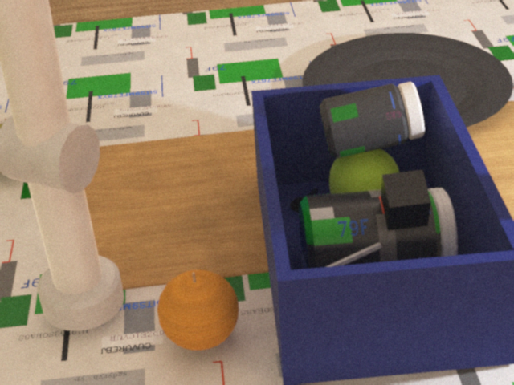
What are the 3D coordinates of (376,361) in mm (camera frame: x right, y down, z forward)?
(101, 143, 735)

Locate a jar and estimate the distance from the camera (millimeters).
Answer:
(372,119), 839 millimeters

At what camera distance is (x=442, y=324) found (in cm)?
71.5

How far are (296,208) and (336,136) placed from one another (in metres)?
0.121

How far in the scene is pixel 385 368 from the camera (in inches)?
29.18

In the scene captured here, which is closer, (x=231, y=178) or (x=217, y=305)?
(x=217, y=305)

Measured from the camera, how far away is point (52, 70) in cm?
68.0

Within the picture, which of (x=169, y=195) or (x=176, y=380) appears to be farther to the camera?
(x=169, y=195)

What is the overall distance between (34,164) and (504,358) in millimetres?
428

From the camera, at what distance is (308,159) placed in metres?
0.959

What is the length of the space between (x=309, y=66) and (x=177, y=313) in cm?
52.1

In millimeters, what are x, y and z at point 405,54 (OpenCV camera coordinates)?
(206, -190, 1202)

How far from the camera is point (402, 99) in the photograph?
844 mm

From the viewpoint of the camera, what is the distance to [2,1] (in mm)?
636

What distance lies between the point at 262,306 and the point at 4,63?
1.076 feet

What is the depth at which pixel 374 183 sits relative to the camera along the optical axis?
0.865 m

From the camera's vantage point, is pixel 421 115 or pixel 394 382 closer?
pixel 394 382

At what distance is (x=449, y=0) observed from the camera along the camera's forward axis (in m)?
1.359
